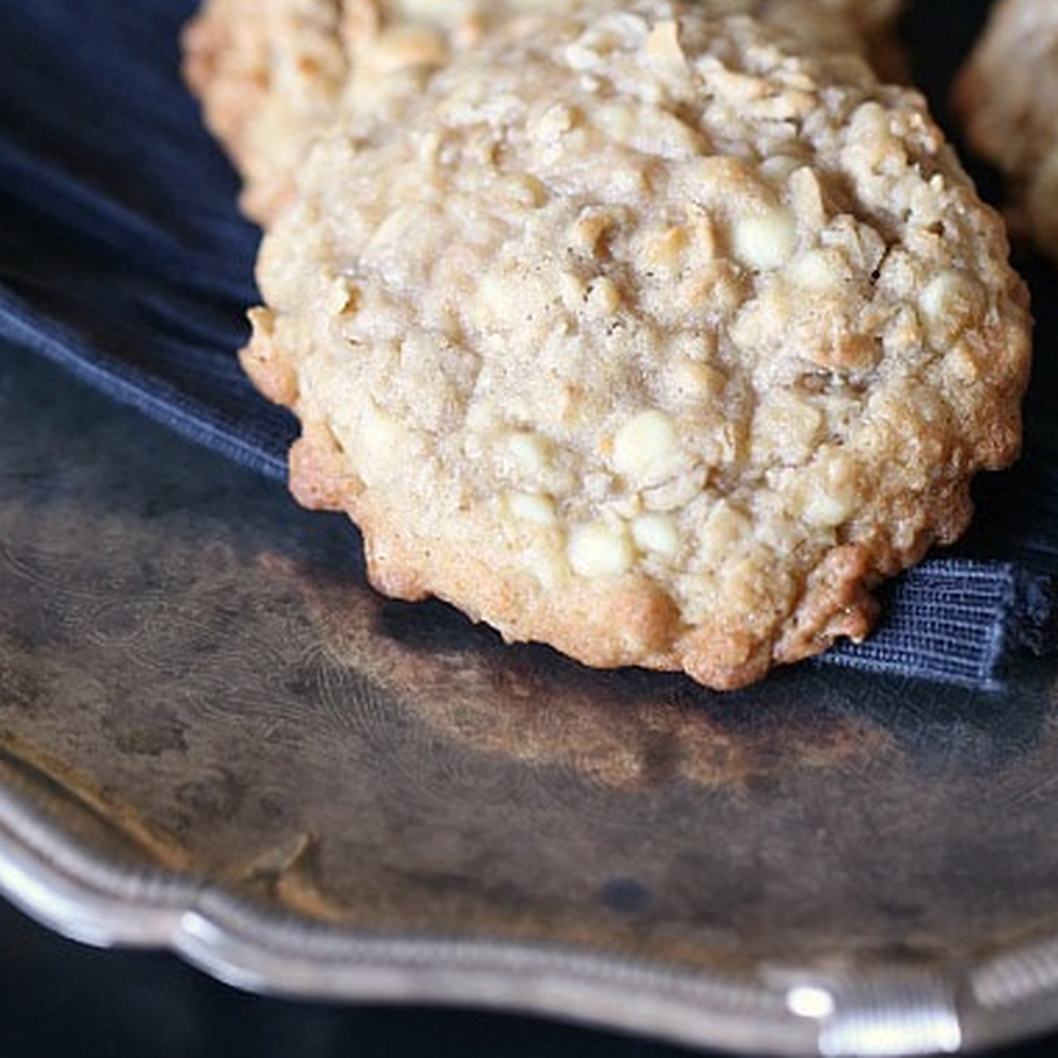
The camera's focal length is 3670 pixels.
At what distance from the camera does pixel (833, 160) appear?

approx. 32.7 cm

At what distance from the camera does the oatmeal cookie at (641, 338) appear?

approx. 31.6 cm

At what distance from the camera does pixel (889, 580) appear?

approx. 32.2 cm

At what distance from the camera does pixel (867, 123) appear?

approx. 32.8 cm

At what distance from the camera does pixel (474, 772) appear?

approx. 31.0 cm

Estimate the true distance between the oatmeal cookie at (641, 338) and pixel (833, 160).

approx. 2.5 cm

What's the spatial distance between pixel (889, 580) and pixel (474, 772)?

approx. 4.0 cm

